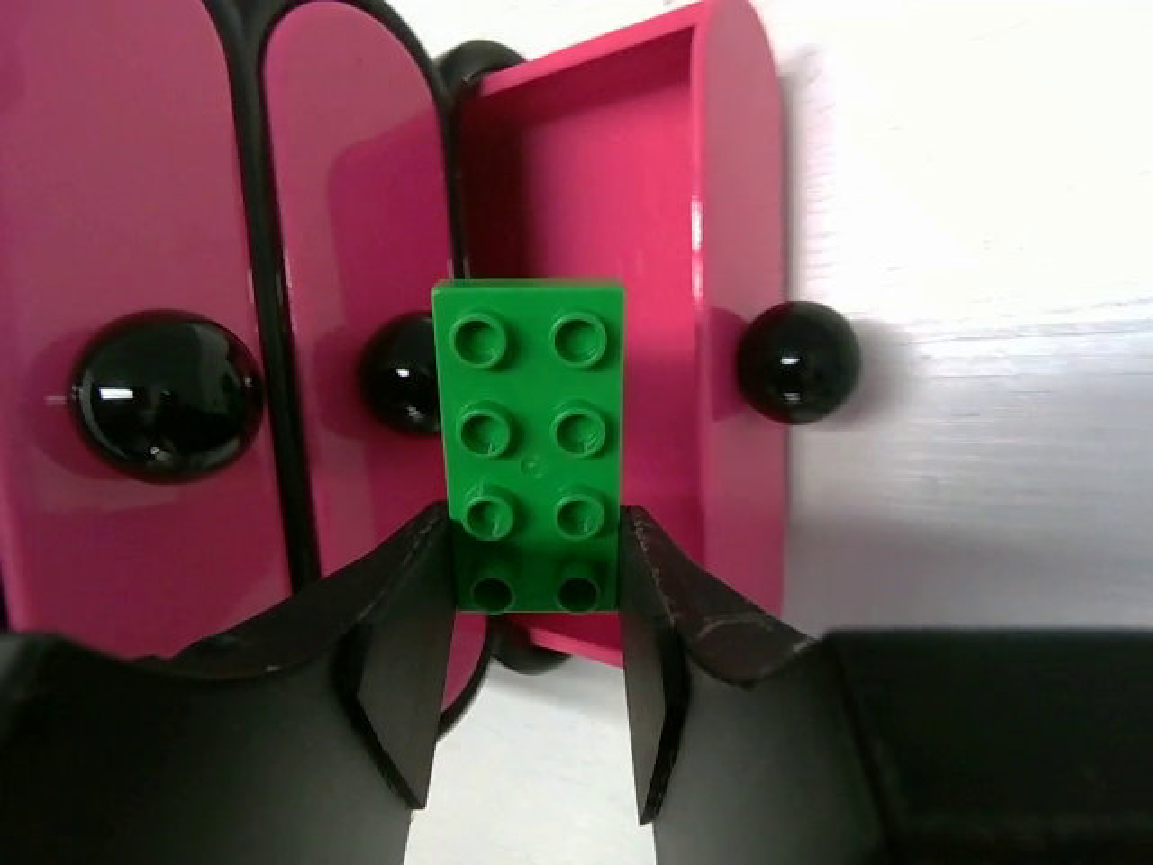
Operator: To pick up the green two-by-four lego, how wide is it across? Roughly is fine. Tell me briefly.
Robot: Probably around 3 centimetres.
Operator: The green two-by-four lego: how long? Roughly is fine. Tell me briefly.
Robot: Looks like 6 centimetres.
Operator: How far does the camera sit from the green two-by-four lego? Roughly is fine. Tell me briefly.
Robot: Somewhere near 12 centimetres.
